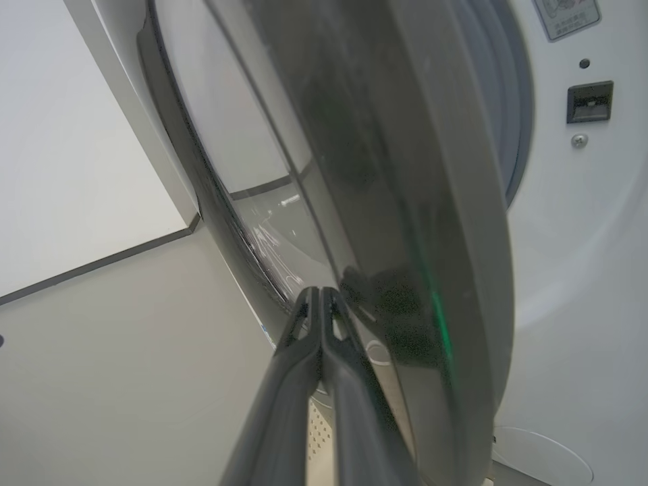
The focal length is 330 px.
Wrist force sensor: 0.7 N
Input: What's the depth to pixel (597,368)?
Output: about 240 mm
Input: Estimate the camera's range to pixel (470,15).
Output: about 184 mm
Input: Need the closer of the machine located at (620,270) and pixel (534,414) to the camera.
Output: the machine located at (620,270)
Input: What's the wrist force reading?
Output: 0.7 N
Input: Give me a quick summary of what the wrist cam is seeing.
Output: A dark gripper is in front of the round door of a white front-loading machine that looks like a washer or dryer, with pale panels to the left.
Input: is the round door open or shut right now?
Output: Open
